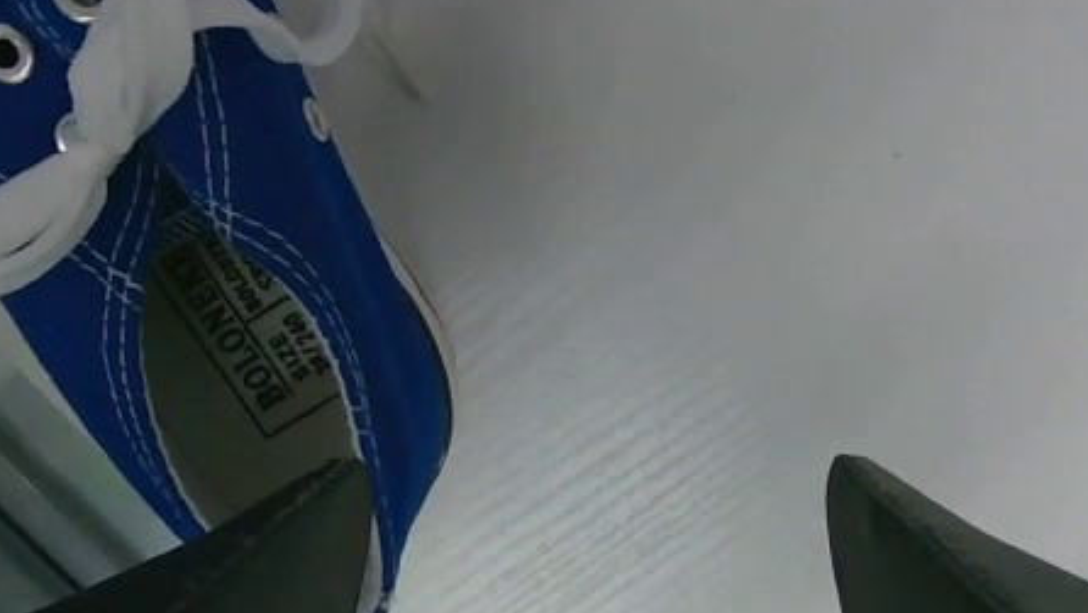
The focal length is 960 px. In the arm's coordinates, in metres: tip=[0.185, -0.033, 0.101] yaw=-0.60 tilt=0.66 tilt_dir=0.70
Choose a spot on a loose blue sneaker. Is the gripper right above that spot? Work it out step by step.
Loose blue sneaker: pixel (286, 240)
Spot straight below the gripper: (523, 353)
Gap right in the picture ≈ -0.046 m
Gap up in the picture ≈ 0.036 m
Picture right, in the arm's axes = (cos(yaw), sin(yaw)) = (cos(-0.60), sin(-0.60)) = (0.825, -0.565)
Picture up, in the arm's axes = (-sin(yaw), cos(yaw)) = (0.565, 0.825)
Move = gap right * picture right + gap up * picture up = -0.046 * (0.825, -0.565) + 0.036 * (0.565, 0.825) = (-0.018, 0.056) m
New position = tip + move = (0.185, -0.033) + (-0.018, 0.056) = (0.167, 0.023) m
Length of the move = sqrt((-0.018)^2 + 0.056^2) = 0.059 m
Lined up (within 0.02 m)? 0.059 >= 0.02, so no
